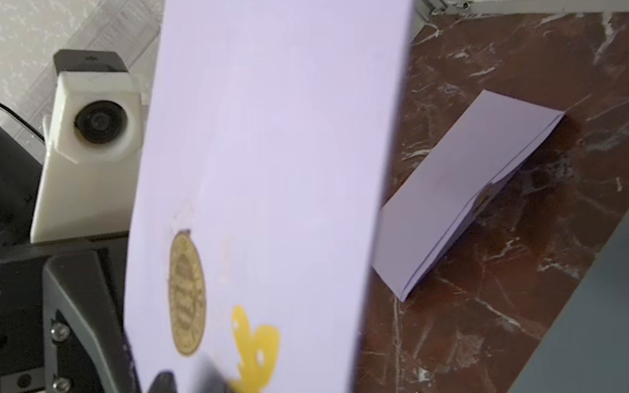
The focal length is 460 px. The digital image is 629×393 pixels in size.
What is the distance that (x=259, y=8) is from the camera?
8.2 centimetres

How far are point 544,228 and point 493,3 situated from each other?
361 mm

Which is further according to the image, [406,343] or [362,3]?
[406,343]

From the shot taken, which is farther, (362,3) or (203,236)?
(203,236)

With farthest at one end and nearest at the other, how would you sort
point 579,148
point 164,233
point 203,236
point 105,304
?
point 579,148
point 105,304
point 164,233
point 203,236

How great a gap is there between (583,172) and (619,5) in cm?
18.8

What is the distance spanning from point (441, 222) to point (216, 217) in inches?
16.49

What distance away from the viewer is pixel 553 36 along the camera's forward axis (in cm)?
52.4

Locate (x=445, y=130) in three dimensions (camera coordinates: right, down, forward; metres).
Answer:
(0.146, -0.075, 0.562)

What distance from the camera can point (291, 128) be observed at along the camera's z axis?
0.07 metres

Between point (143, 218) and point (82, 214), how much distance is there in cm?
7.5

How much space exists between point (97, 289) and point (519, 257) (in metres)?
0.35

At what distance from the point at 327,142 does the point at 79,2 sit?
2.201 feet

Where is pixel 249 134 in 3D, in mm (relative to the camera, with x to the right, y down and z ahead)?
(-12, -11, 83)

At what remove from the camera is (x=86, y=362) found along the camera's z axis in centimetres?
17.9

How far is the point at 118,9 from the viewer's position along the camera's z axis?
0.61 metres

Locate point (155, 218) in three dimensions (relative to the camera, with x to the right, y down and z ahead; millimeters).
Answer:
(-47, 6, 130)

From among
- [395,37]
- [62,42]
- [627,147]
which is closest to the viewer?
[395,37]

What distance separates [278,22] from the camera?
7.6cm

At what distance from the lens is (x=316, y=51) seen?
6.5cm

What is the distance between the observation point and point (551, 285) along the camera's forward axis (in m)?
0.39

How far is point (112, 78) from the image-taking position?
17.0 cm
